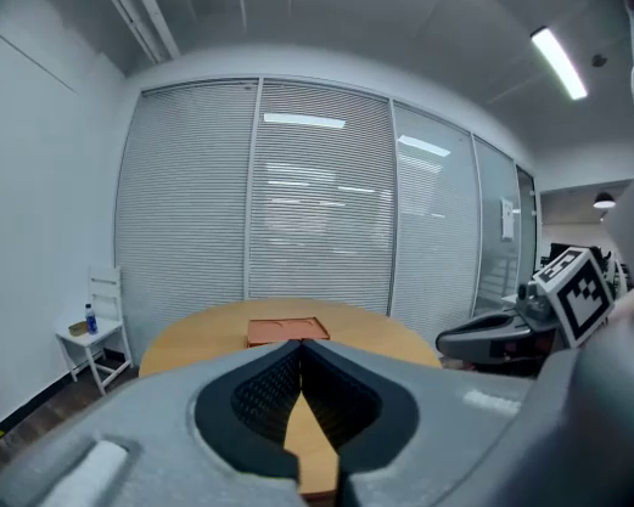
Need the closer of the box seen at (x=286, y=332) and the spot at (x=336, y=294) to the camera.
Of the two, the box seen at (x=286, y=332) and the spot at (x=336, y=294), the one nearest the camera is the box seen at (x=286, y=332).
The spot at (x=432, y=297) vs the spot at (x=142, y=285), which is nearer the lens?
In the depth comparison of the spot at (x=432, y=297) and the spot at (x=142, y=285), the closer one is the spot at (x=142, y=285).
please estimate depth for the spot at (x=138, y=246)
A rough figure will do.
Measured from the camera, the spot at (x=138, y=246) is 1001 mm away.
